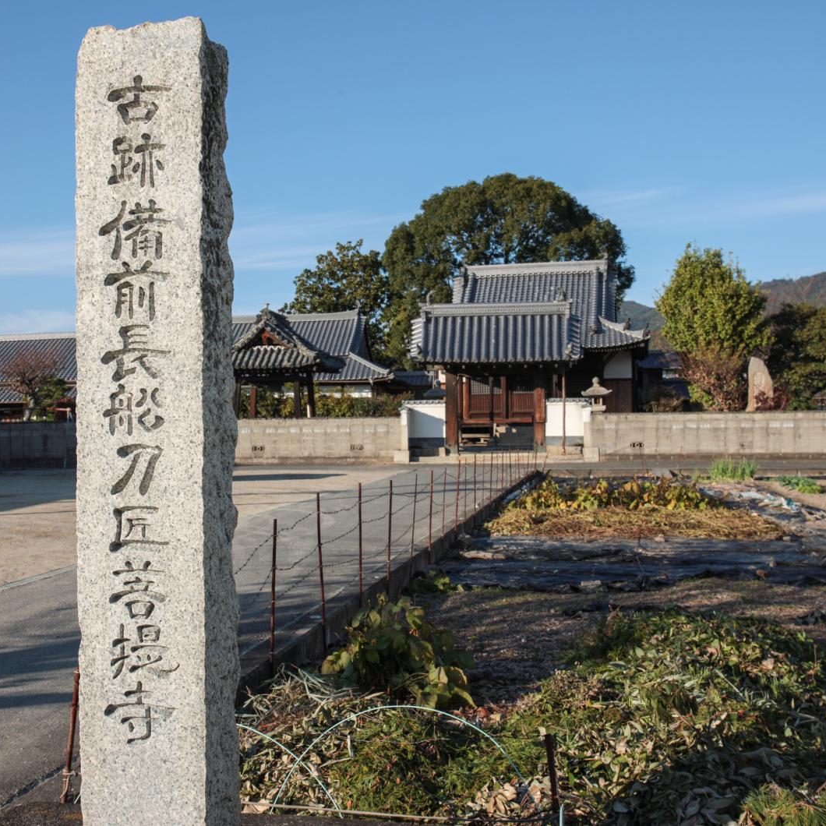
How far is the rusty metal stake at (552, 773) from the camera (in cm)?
289.8
